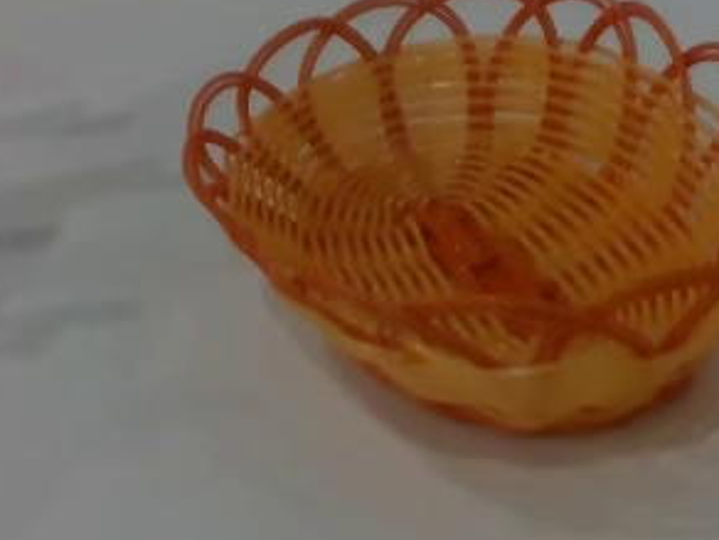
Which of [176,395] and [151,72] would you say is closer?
[176,395]

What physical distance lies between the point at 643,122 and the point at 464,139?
46mm

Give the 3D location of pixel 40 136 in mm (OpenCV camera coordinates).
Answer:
(-107, -45, 505)

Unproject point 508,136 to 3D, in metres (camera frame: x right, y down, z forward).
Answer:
(0.037, -0.033, 0.374)

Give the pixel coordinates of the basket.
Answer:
[498,230]

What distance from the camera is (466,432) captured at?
1.055ft

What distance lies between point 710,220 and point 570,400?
61mm

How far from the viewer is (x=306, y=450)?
333mm

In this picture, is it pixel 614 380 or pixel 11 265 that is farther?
pixel 11 265

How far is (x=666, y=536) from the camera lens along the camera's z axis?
286mm

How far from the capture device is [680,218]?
33.7cm

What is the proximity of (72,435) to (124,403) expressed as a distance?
15 millimetres

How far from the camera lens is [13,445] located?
1.171 feet

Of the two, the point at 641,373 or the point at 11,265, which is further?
the point at 11,265

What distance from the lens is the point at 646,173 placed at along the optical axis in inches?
13.75

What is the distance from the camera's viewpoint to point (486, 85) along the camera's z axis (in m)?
0.38

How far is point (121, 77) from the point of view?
528 mm

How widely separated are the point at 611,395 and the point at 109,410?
12.8cm
